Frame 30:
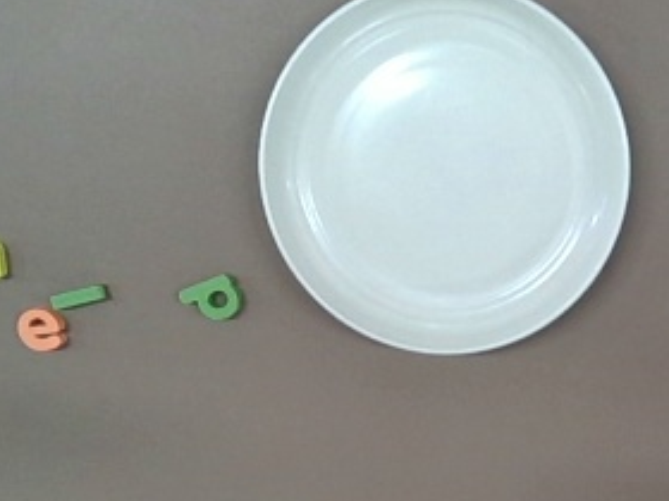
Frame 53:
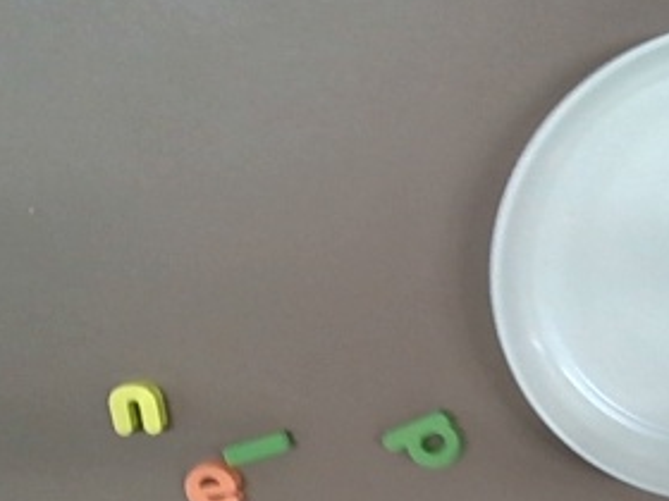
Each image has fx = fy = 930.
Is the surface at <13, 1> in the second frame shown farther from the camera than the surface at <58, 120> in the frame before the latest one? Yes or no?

No

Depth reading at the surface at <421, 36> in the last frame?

39.0 centimeters

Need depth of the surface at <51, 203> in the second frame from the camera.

44.1 centimeters

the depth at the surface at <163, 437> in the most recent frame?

45.2 centimeters

